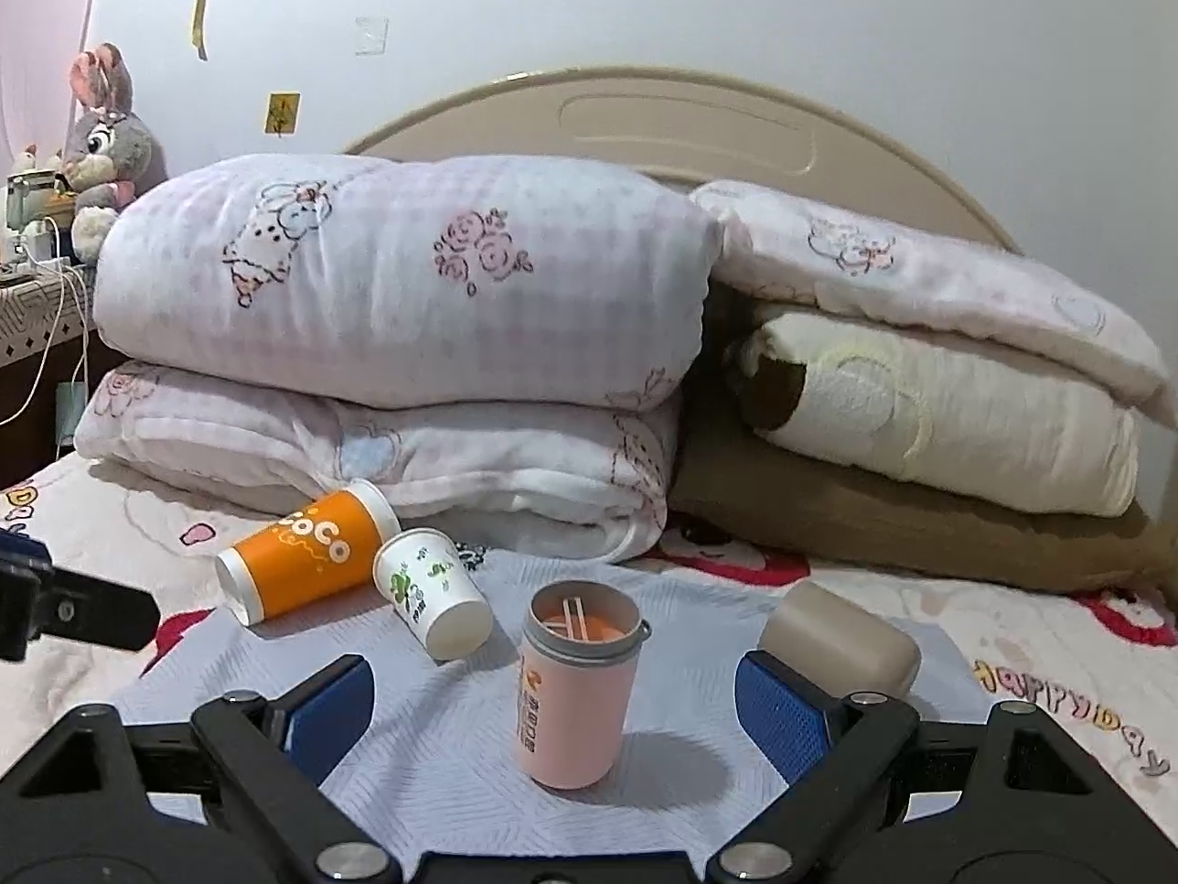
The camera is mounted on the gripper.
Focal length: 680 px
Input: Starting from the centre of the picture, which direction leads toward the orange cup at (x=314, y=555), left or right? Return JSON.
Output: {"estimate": "left"}
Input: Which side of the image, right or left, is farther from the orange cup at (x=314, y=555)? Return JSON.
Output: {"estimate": "right"}
